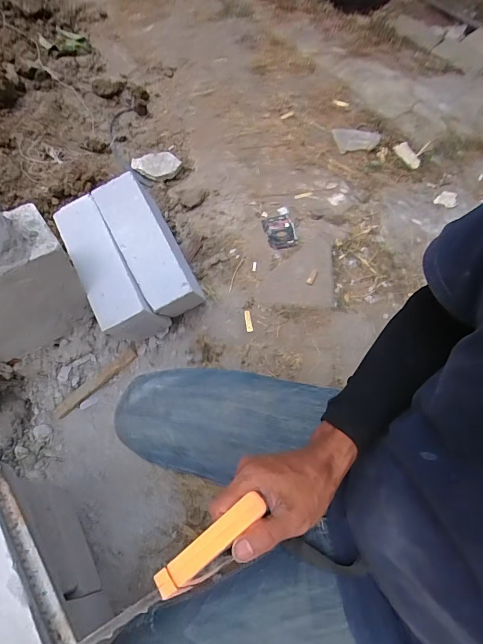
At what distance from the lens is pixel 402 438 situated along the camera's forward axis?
0.375 meters

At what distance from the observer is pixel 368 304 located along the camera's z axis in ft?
3.186

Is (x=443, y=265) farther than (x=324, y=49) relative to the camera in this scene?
No

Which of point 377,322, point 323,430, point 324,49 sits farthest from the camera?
point 324,49

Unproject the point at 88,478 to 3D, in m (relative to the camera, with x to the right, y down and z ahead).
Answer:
(-0.316, 0.323, 0.796)

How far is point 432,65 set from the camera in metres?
1.170

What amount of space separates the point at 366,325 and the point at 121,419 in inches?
24.68

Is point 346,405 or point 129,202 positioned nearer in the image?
point 346,405

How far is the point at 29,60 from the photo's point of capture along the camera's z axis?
1175mm

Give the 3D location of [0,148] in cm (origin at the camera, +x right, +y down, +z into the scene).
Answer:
(-61.9, -44.5, 99.0)

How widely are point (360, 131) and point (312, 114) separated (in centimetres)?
15.9

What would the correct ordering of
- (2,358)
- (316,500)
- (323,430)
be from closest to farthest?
1. (316,500)
2. (323,430)
3. (2,358)

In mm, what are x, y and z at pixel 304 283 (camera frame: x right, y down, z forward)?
(160, -98, 978)

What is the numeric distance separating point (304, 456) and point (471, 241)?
252 millimetres

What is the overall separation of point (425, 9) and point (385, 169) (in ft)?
1.986

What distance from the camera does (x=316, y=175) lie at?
3.687 feet

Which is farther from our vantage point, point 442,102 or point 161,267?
point 442,102

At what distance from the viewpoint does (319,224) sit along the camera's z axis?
105.5cm

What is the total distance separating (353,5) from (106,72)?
2.760 feet

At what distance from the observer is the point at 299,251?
101.7 cm

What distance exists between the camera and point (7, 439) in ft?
2.664

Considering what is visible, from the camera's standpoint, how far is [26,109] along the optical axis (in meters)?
1.107

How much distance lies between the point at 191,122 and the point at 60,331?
2.584ft
